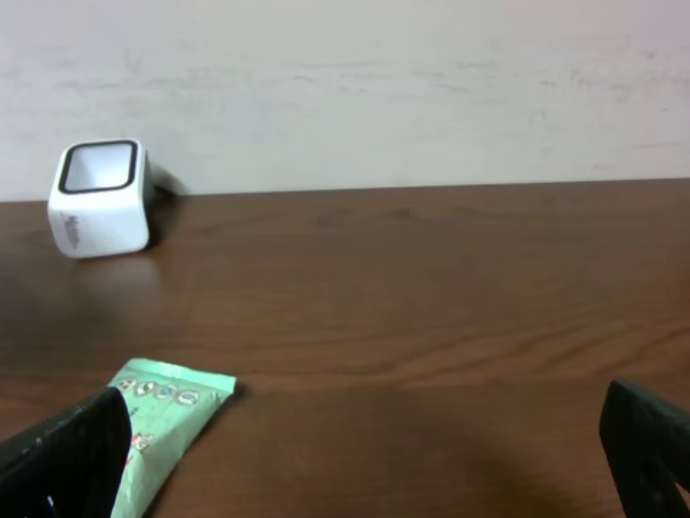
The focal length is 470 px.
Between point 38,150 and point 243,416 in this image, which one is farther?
point 38,150

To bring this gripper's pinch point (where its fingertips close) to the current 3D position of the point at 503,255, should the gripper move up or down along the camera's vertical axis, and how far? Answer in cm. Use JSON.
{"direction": "up", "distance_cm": 3.8}

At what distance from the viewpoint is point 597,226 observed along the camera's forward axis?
0.504 meters

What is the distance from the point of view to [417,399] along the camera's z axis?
0.304m

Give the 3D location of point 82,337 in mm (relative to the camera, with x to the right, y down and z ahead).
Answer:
(-206, 62, 371)

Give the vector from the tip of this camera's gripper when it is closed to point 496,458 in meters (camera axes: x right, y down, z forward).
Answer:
(0.084, 0.080, 0.169)

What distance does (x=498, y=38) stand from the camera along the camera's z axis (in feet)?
1.733

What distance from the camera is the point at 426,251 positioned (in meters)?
0.468

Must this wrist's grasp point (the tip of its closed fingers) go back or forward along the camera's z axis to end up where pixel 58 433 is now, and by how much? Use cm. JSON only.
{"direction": "back", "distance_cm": 2.0}

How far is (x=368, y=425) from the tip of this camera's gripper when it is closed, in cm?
20.6

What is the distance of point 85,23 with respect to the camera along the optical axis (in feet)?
1.674

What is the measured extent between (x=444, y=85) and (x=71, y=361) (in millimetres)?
475

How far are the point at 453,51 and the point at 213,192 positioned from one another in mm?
343

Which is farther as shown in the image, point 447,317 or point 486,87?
point 486,87

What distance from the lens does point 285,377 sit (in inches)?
12.81

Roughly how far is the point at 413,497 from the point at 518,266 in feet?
0.855

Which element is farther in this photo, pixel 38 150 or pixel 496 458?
pixel 38 150

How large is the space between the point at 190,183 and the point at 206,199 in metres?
0.032

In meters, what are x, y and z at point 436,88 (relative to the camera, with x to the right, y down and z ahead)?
(0.110, -0.204, 0.554)

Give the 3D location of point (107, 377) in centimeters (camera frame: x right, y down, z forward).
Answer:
(-16.7, 8.3, 33.2)

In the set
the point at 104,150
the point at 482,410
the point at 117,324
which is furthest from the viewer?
the point at 104,150

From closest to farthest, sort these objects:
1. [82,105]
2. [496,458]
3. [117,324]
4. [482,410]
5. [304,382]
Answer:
1. [496,458]
2. [482,410]
3. [304,382]
4. [117,324]
5. [82,105]

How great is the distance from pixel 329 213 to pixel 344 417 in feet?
0.977

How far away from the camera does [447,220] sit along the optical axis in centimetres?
52.4

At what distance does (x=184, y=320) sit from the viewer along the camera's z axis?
1.268 feet

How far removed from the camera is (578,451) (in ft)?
0.869

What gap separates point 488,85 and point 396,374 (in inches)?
15.49
